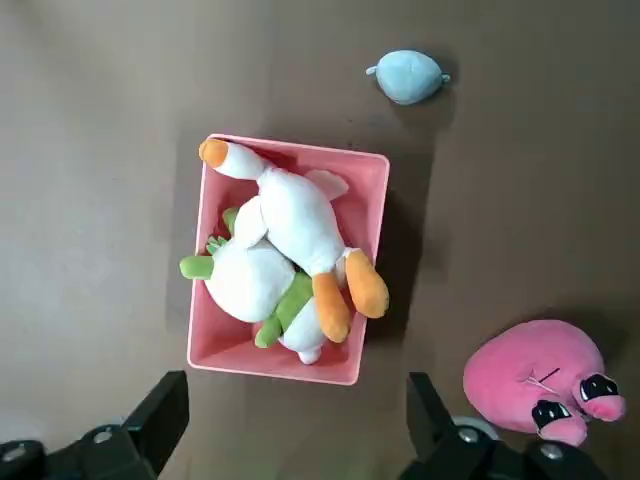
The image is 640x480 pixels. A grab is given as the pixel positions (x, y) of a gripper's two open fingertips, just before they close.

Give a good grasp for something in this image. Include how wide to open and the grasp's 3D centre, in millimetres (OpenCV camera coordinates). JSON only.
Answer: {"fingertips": [[386, 102], [426, 51]], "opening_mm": 89, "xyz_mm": [122, -235, 551]}

